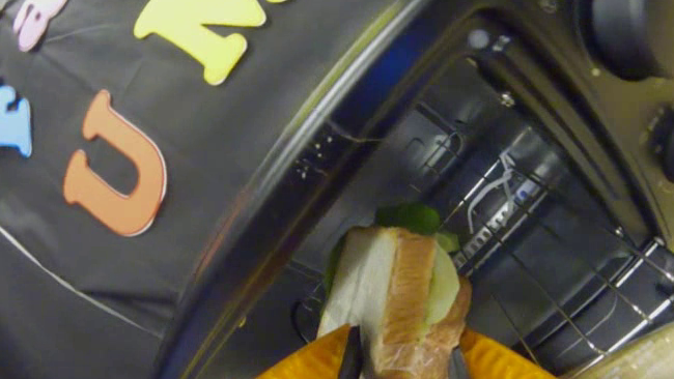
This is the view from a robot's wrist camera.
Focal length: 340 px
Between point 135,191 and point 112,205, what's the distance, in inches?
~3.8in.
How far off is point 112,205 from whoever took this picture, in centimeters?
~67.2cm.
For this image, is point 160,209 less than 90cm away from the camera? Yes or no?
Yes.
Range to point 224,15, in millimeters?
~537mm.
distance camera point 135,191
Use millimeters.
~653mm.
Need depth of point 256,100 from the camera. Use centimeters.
~56.5cm.
